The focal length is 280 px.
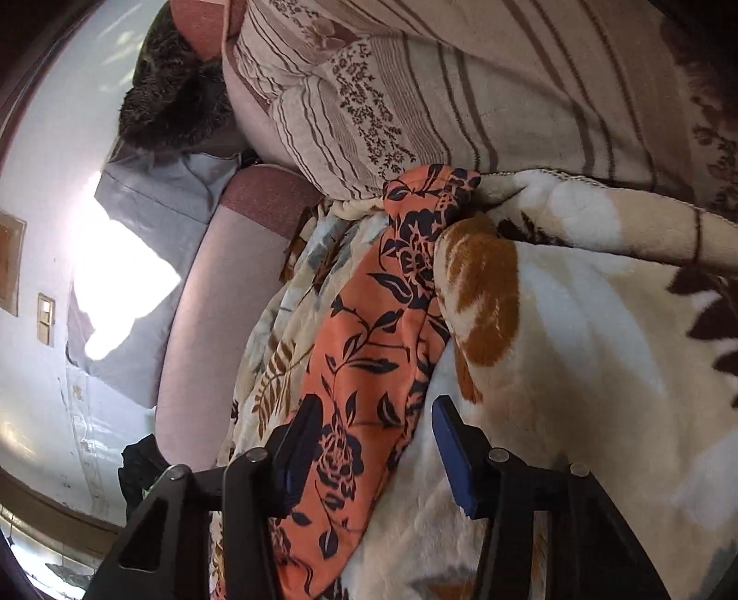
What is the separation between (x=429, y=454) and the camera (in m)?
0.17

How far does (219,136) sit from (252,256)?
0.32 meters

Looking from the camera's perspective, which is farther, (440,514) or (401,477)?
(401,477)

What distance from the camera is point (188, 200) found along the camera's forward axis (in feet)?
1.44

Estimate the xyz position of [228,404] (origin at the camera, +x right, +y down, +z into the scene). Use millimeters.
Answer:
(-282, 153, 482)

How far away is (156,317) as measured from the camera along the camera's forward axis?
19.27 inches

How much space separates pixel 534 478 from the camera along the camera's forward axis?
2.60 inches

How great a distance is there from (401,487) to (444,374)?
0.279 feet

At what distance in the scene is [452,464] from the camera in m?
0.09

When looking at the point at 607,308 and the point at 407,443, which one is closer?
the point at 607,308

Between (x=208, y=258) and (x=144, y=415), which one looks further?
(x=144, y=415)

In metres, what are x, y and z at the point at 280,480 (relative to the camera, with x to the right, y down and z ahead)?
(-0.027, 0.045, 0.071)

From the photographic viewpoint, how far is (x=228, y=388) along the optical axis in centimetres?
47.2

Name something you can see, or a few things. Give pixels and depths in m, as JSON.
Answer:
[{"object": "blanket", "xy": [576, 369], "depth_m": 0.086}, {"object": "striped cushion", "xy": [415, 83], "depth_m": 0.135}]

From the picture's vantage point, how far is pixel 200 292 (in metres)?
0.43

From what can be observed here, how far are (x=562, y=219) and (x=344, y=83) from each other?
19.1 centimetres

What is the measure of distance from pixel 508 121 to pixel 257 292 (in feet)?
1.36

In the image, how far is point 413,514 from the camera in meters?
0.16
